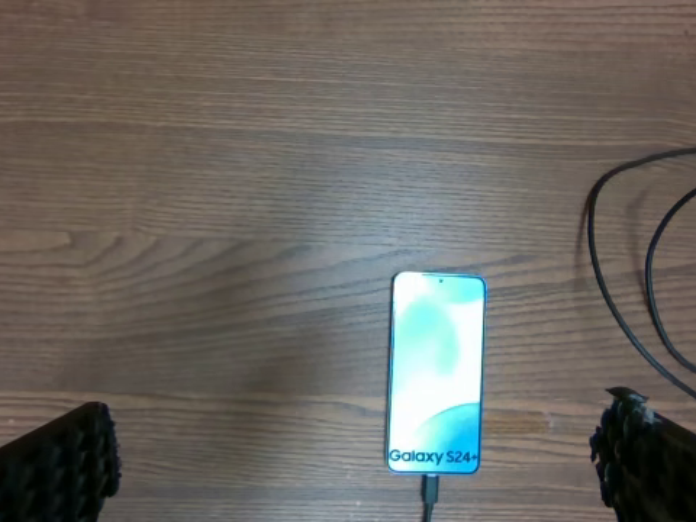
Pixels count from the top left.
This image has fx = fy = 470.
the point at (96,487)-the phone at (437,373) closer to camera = point at (96,487)
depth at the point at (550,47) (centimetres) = 40.4
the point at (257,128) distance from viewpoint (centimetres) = 37.9
